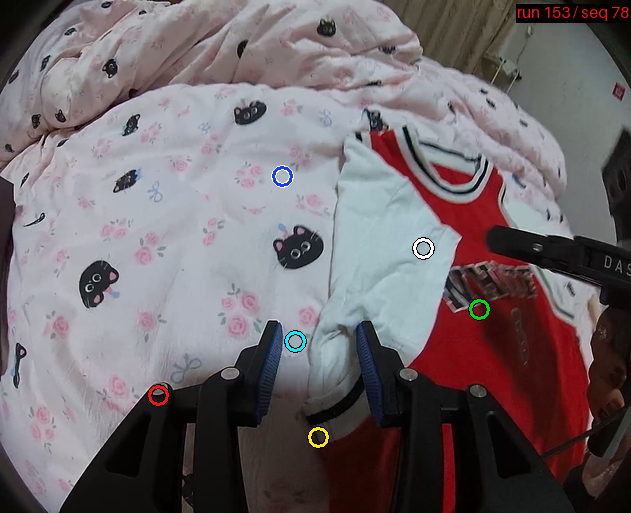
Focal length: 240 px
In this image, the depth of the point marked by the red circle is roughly 6.0 cm.
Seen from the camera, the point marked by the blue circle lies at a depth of 19.0 cm.
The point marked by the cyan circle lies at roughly 11.8 cm from the camera.
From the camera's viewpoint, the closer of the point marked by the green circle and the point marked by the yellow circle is the point marked by the yellow circle.
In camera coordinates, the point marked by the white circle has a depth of 16.8 cm.
